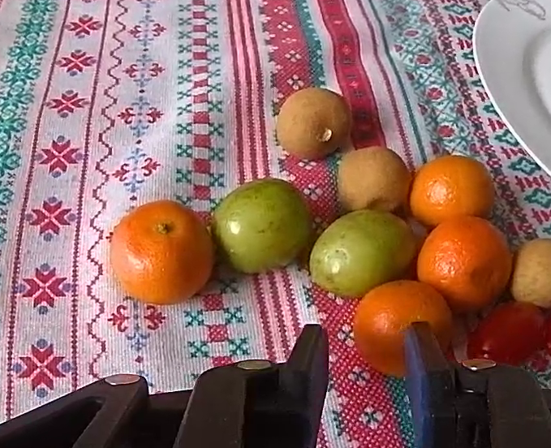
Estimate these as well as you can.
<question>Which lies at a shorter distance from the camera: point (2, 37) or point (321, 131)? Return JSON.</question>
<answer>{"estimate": "point (321, 131)"}</answer>
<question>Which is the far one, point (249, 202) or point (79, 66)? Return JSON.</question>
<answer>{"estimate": "point (79, 66)"}</answer>
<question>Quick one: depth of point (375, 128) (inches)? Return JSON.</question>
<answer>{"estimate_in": 10.0}</answer>
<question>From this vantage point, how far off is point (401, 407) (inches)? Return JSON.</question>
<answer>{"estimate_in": 7.2}</answer>
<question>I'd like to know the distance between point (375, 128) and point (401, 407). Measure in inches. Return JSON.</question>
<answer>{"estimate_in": 4.8}</answer>
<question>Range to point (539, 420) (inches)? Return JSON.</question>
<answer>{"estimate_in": 3.1}</answer>
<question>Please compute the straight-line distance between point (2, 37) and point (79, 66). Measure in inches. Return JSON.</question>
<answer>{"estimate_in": 1.9}</answer>
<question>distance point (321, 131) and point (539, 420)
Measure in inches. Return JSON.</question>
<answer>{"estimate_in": 6.4}</answer>
